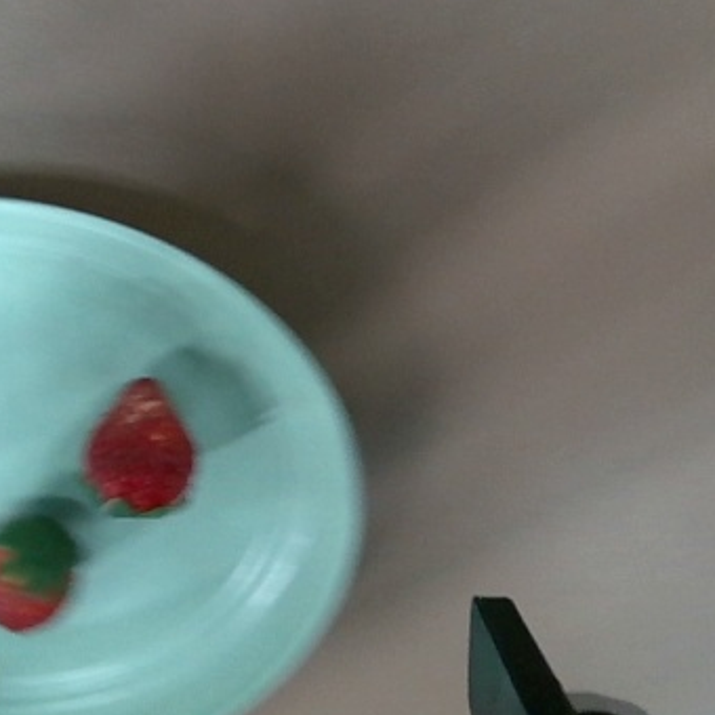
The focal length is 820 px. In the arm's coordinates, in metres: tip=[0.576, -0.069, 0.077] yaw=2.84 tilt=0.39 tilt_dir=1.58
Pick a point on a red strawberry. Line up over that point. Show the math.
Red strawberry: pixel (139, 453)
Where the gripper would land: (212, 405)
Error right in the image ~ -0.020 m
Error up in the image ~ 0.003 m
Image right, in the arm's axes = (cos(yaw), sin(yaw)) = (cos(2.84), sin(2.84)) = (-0.955, 0.297)
Image up, in the arm's axes = (-sin(yaw), cos(yaw)) = (-0.297, -0.955)
Move = error right * image right + error up * image up = -0.020 * (-0.955, 0.297) + 0.003 * (-0.297, -0.955) = (0.018, -0.009) m
New position = tip + move = (0.576, -0.069) + (0.018, -0.009) = (0.594, -0.078) m
Distance to move = sqrt(0.018**2 + (-0.009)**2) = 0.02012 m
Lined up before moving (within 0.02 m)? 0.02012 >= 0.02, so no
